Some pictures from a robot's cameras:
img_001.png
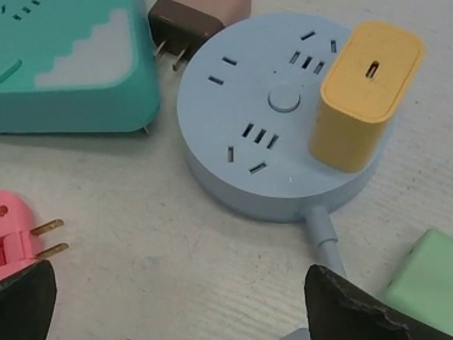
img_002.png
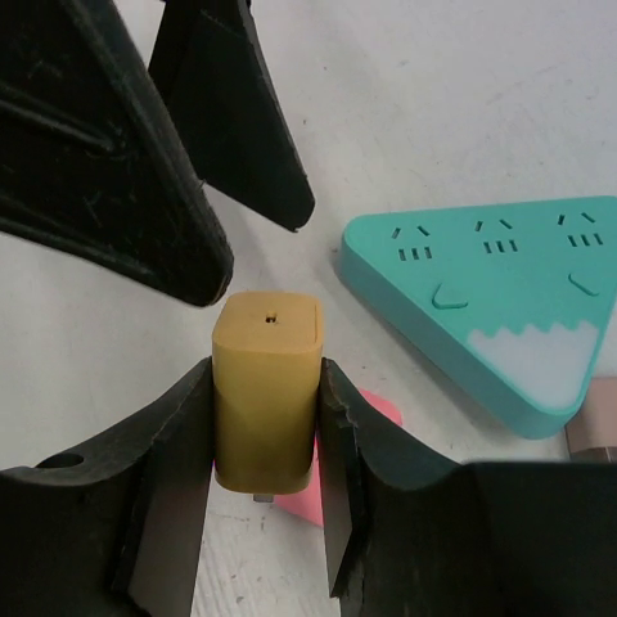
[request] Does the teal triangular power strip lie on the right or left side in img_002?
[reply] right
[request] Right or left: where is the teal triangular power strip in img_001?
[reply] left
